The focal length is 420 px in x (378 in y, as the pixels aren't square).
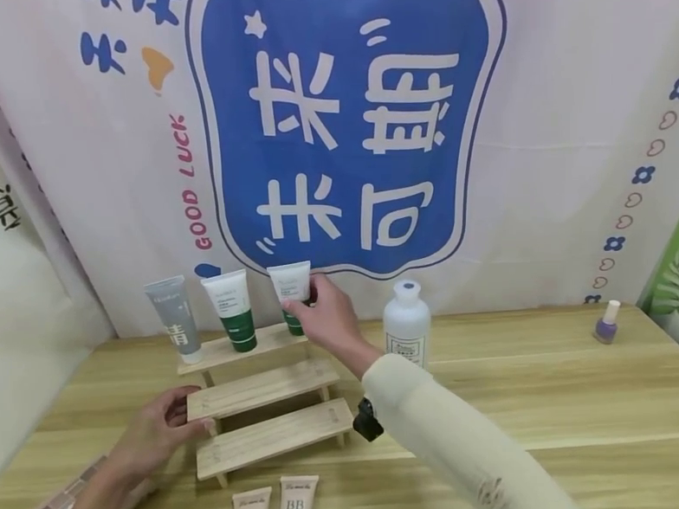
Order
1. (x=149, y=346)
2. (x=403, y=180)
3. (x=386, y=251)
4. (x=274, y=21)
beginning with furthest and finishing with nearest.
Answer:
(x=149, y=346) > (x=386, y=251) > (x=403, y=180) > (x=274, y=21)

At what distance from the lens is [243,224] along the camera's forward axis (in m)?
0.649

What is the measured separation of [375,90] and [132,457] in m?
0.536

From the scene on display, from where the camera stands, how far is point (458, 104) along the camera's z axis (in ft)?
1.865

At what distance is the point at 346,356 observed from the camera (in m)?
0.456

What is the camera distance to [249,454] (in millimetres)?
506

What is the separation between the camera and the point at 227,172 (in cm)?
61.5

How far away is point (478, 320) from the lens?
0.771 metres

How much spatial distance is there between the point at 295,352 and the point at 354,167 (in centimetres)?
31.9

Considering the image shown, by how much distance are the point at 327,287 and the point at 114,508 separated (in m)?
0.337

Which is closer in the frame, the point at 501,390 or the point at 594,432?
the point at 594,432

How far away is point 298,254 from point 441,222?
24.0 cm

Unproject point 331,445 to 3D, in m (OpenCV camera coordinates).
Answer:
(-0.010, 0.282, 0.550)

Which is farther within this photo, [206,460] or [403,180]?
[403,180]

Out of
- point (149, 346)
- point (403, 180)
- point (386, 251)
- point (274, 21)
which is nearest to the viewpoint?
point (274, 21)

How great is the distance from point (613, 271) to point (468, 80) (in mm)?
470

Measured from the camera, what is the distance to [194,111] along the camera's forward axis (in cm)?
55.5

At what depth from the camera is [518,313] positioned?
779 mm

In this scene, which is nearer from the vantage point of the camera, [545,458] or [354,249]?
[545,458]

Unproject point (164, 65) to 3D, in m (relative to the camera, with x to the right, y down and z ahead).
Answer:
(-0.213, -0.257, 0.519)

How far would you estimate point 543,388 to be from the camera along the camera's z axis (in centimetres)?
60.2

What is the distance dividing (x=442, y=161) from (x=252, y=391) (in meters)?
0.448

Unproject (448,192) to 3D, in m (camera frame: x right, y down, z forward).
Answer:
(0.172, -0.109, 0.652)
